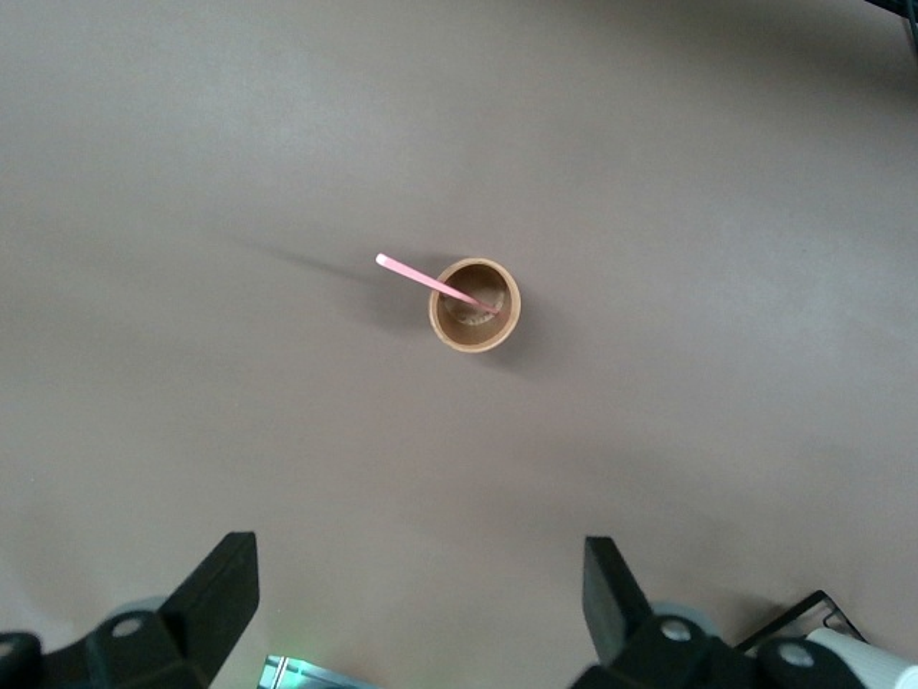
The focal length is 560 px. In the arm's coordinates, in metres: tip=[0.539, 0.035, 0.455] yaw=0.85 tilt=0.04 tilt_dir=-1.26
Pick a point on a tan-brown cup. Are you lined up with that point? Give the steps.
Tan-brown cup: pixel (461, 319)
Where the gripper would land: (456, 340)
Gap right in the picture ~ 0.005 m
Gap up in the picture ~ 0.024 m
Picture right, in the arm's axes = (cos(yaw), sin(yaw)) = (cos(0.85), sin(0.85)) = (0.660, 0.751)
Picture up, in the arm's axes = (-sin(yaw), cos(yaw)) = (-0.751, 0.660)
Move = gap right * picture right + gap up * picture up = 0.005 * (0.660, 0.751) + 0.024 * (-0.751, 0.660) = (-0.015, 0.020) m
New position = tip + move = (0.539, 0.035) + (-0.015, 0.020) = (0.524, 0.055) m
Distance to move = sqrt((-0.015)**2 + 0.020**2) = 0.025 m
Lined up (within 0.02 m)? 0.025 >= 0.02, so no
